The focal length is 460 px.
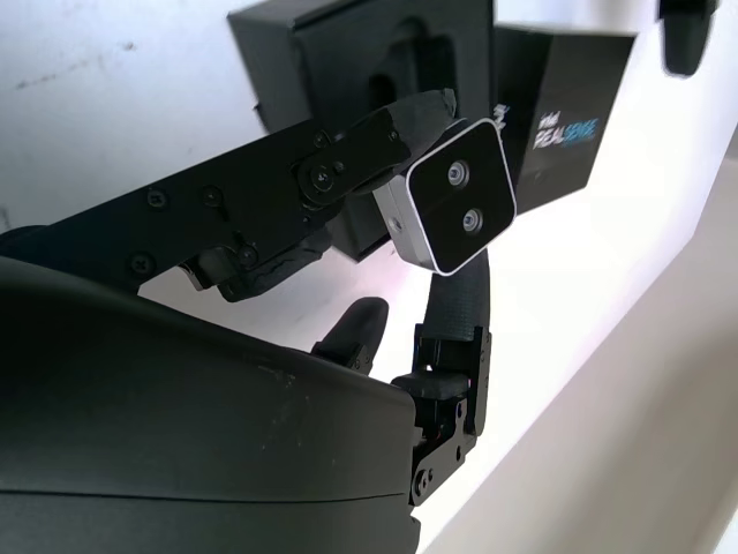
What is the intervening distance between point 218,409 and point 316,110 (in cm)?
10.3

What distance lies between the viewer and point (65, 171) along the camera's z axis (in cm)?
13.3

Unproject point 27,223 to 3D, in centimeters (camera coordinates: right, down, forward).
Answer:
(-10.3, -1.6, 13.1)

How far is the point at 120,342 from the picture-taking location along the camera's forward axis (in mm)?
52

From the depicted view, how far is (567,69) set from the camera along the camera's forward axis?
22.6 cm

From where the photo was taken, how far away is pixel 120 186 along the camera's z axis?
145 millimetres

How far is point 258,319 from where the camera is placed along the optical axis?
0.196 metres

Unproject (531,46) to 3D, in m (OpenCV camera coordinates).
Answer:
(0.072, -0.110, 0.214)

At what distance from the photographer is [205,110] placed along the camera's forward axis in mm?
153

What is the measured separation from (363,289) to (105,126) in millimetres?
136

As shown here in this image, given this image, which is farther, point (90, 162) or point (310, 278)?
point (310, 278)

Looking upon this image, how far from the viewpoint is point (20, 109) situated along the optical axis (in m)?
0.121

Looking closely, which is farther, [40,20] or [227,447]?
[40,20]

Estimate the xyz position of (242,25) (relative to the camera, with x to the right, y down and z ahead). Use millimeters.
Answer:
(-43, -79, 140)

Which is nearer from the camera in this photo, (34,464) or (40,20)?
(34,464)

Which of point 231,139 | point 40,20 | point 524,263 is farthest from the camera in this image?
point 524,263

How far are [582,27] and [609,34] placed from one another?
0.201ft

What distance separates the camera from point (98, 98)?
0.131 m

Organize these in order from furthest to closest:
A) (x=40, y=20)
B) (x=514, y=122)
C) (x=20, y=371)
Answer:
(x=514, y=122), (x=40, y=20), (x=20, y=371)

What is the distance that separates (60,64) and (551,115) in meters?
0.212

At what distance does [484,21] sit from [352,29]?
6.4cm

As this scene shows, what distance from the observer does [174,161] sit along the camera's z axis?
153 millimetres
